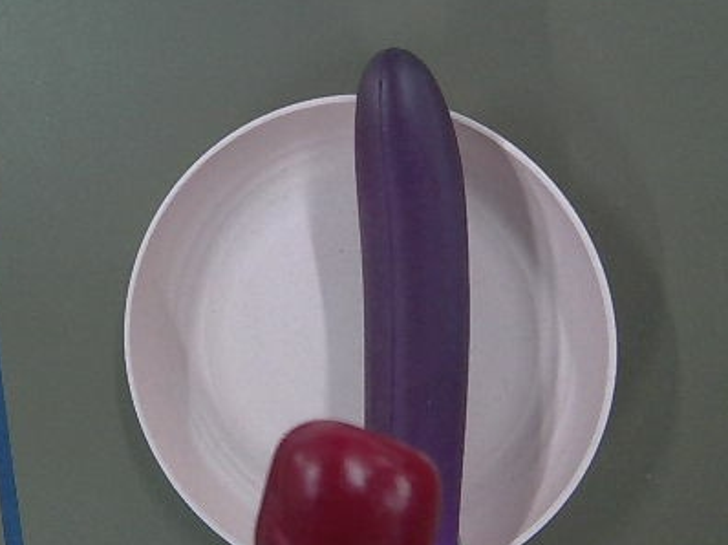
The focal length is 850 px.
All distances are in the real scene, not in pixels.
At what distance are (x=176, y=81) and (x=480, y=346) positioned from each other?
0.587ft

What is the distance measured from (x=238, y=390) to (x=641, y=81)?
0.21m

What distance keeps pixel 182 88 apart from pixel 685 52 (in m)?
0.21

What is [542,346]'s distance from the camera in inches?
13.77

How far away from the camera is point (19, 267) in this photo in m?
0.40

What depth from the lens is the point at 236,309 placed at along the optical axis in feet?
1.22

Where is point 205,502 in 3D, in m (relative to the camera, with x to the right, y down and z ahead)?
(-0.068, 0.098, 0.359)

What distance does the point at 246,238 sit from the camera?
1.212 ft

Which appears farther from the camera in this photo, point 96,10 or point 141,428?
point 96,10

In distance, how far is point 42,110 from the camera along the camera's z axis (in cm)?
39.3

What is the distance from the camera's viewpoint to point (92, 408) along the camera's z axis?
0.40 m

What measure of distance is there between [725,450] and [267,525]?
247mm

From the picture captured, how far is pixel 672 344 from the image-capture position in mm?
348

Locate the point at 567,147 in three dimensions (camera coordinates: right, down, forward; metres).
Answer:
(0.082, -0.051, 0.351)

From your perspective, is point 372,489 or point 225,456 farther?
point 225,456

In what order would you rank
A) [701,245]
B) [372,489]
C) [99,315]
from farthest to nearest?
[99,315]
[701,245]
[372,489]

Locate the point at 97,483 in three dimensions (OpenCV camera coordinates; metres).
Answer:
(-0.127, 0.101, 0.397)

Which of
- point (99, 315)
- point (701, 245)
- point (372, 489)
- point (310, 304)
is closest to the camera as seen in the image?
point (372, 489)

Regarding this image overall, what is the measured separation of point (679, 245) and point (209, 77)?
0.21m

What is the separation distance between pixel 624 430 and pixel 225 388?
0.552 ft

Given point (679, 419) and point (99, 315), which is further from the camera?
point (99, 315)

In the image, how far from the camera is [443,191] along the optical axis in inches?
12.11

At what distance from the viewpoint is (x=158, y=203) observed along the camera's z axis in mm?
385
